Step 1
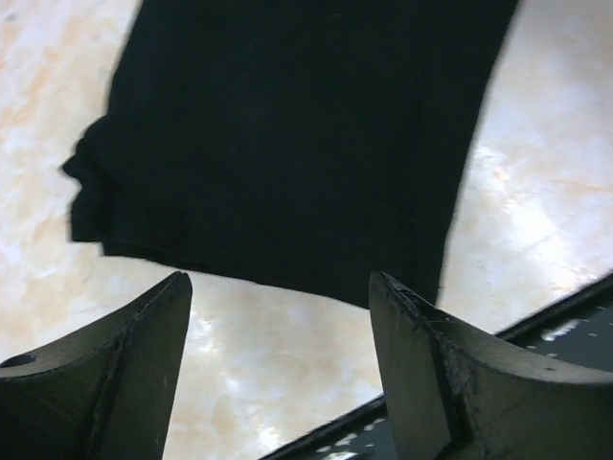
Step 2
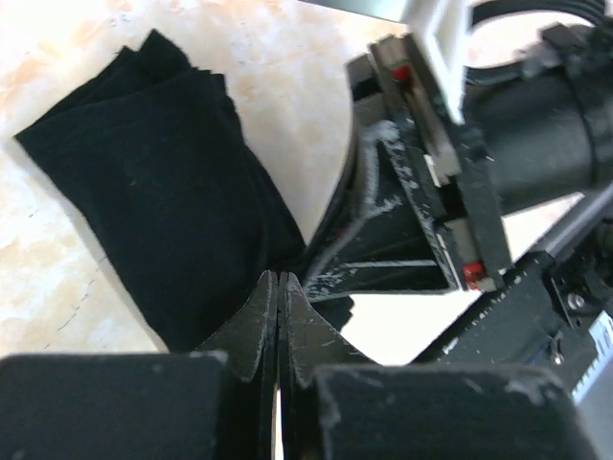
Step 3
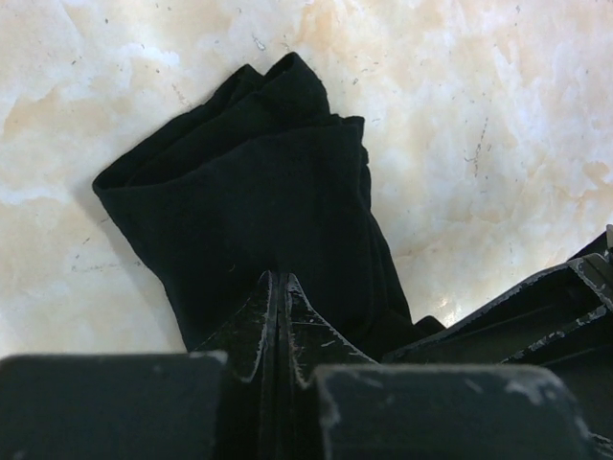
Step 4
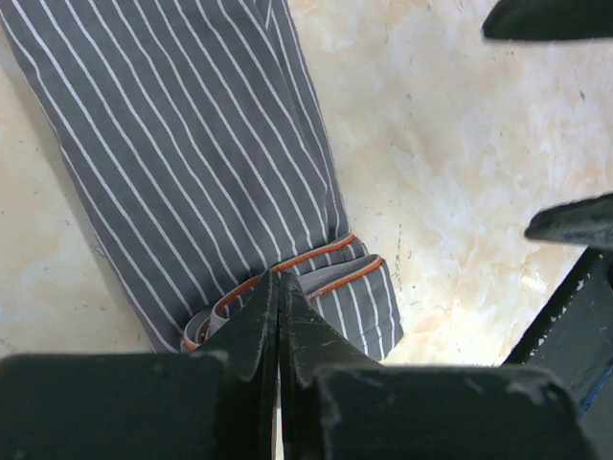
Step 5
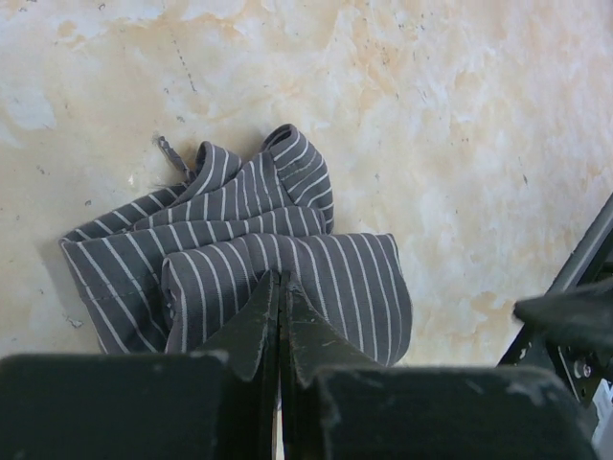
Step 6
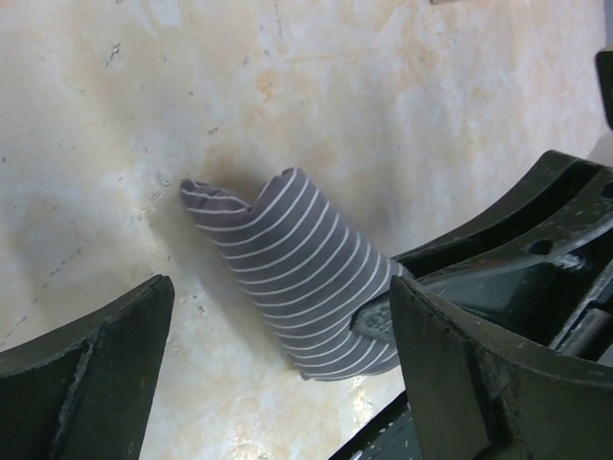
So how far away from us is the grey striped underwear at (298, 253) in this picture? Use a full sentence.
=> Measured from the camera, the grey striped underwear at (298, 253) is 6.3 inches away.
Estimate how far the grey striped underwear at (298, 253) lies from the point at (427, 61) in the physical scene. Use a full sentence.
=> Measured in 3D, the distance from the point at (427, 61) to the grey striped underwear at (298, 253) is 7.7 inches.
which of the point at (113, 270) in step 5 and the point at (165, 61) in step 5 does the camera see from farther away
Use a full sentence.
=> When the point at (113, 270) in step 5 and the point at (165, 61) in step 5 are compared by camera distance, the farther is the point at (165, 61) in step 5.
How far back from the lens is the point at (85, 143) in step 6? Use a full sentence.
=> Relative to the camera, the point at (85, 143) in step 6 sits at a depth of 5.9 inches.
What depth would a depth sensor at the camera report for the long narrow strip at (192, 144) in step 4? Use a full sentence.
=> The camera is separated from the long narrow strip at (192, 144) in step 4 by 5.6 inches.
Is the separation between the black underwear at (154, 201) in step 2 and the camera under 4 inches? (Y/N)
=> N
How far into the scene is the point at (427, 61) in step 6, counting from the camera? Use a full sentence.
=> The camera's distance to the point at (427, 61) in step 6 comes out to 11.3 inches.
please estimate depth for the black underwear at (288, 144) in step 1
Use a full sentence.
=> The distance from the camera to the black underwear at (288, 144) in step 1 is 8.3 inches.
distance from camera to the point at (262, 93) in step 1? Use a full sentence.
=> The camera's distance to the point at (262, 93) in step 1 comes out to 8.2 inches.
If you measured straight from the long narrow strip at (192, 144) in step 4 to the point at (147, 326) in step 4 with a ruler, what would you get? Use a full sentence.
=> The distance from the long narrow strip at (192, 144) in step 4 to the point at (147, 326) in step 4 is 2.5 inches.
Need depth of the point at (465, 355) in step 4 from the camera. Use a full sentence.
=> The point at (465, 355) in step 4 sits 8.9 inches from the camera.
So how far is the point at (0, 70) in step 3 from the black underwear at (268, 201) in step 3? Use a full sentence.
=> The 3D distance between the point at (0, 70) in step 3 and the black underwear at (268, 201) in step 3 comes to 3.8 inches.
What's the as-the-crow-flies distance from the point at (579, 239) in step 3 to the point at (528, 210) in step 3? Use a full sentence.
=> The point at (579, 239) in step 3 and the point at (528, 210) in step 3 sit about 2.3 inches from each other.
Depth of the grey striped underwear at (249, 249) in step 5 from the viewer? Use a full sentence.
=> Seen from the camera, the grey striped underwear at (249, 249) in step 5 lies at a depth of 5.7 inches.
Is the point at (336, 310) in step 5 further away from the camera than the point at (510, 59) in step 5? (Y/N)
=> N
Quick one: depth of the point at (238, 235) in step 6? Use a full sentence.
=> The point at (238, 235) in step 6 sits 6.3 inches from the camera.
